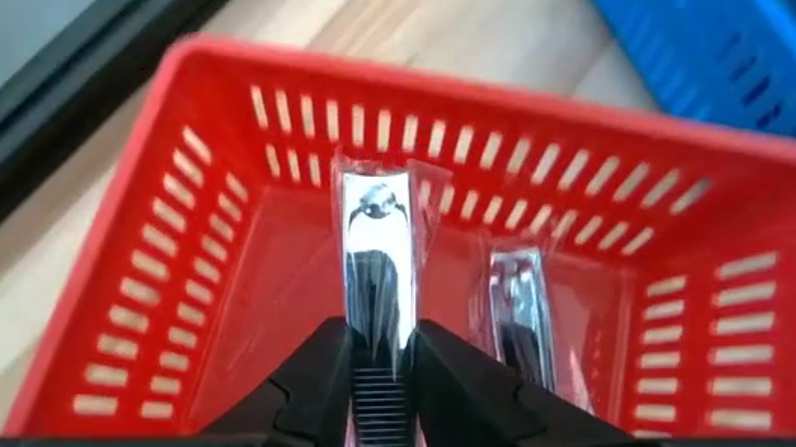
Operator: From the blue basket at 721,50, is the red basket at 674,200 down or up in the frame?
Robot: down
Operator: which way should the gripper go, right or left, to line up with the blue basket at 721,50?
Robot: right
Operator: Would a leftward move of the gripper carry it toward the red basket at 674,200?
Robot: no
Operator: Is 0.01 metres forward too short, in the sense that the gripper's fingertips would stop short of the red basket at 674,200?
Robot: yes
